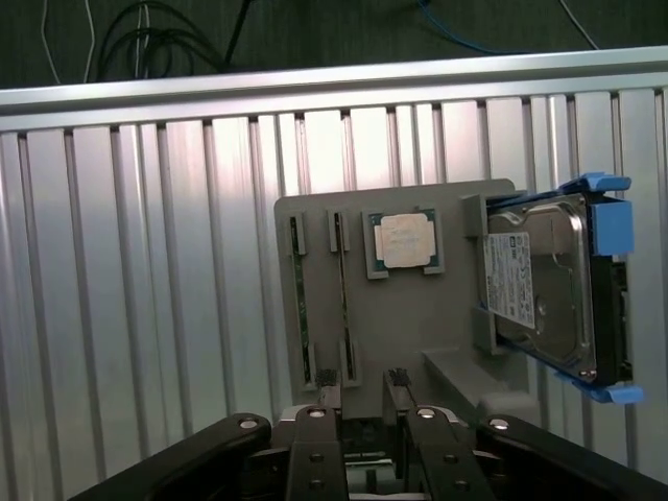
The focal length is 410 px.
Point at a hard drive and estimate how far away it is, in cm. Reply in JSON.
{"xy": [555, 292], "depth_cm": 23.1}
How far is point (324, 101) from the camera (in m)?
0.35
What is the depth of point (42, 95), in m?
0.35
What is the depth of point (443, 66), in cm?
35.3
